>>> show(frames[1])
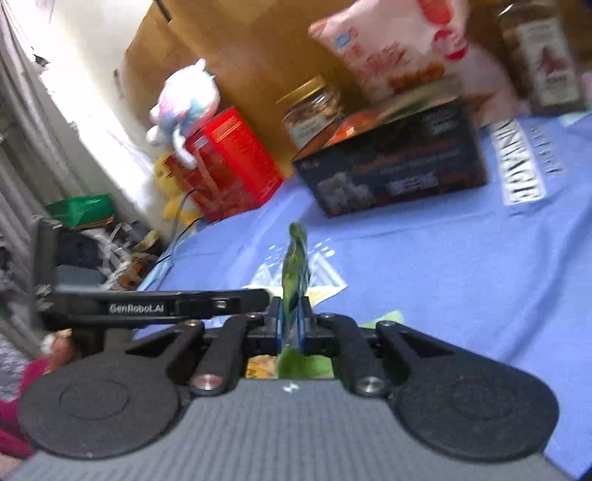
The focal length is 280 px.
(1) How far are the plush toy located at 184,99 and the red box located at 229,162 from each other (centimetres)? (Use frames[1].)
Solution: 14.9
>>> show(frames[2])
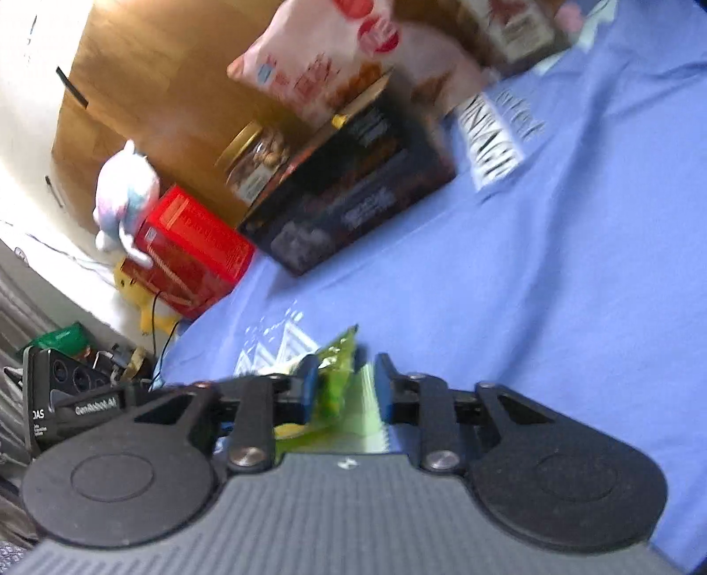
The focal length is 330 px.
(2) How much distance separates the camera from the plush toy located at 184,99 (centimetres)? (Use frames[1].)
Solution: 41.7
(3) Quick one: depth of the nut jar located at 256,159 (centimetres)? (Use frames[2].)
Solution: 38.5
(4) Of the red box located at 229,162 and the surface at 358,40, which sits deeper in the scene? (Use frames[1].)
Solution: red box located at 229,162
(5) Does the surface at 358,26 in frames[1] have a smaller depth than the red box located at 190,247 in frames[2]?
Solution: Yes.
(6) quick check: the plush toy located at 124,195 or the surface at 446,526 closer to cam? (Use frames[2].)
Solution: surface at 446,526
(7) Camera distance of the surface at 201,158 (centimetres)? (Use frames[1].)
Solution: 48.1
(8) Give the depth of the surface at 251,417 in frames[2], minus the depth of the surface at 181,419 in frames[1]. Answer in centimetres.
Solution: 2.5
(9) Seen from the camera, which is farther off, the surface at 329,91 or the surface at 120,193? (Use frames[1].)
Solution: surface at 120,193
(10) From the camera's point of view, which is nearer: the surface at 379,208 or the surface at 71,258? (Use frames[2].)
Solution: surface at 379,208
